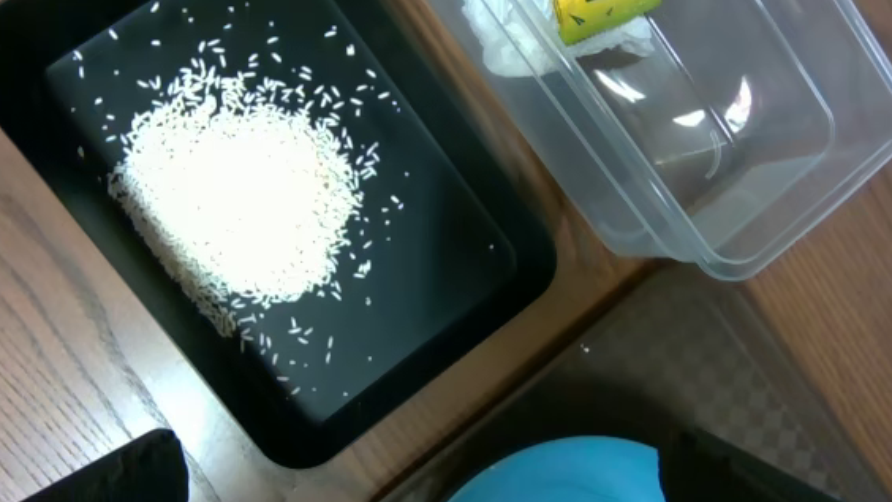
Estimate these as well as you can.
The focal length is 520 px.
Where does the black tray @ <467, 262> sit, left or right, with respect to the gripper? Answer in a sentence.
For alignment with the black tray @ <467, 262>, the direction of travel is right.

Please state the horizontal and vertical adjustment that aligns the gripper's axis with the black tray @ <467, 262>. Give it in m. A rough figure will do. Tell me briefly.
Move the gripper 0.03 meters right and 0.06 meters down.

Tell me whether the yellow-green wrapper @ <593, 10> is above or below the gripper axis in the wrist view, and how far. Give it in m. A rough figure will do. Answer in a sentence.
The up/down offset of the yellow-green wrapper @ <593, 10> from the tool axis, in the gripper frame, is 0.08 meters up.

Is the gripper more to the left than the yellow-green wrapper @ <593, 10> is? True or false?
true

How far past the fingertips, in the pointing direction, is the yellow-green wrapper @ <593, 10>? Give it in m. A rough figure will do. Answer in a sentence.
Projected onto the approach axis, the distance from the fingertips to the yellow-green wrapper @ <593, 10> comes to 0.24 meters.

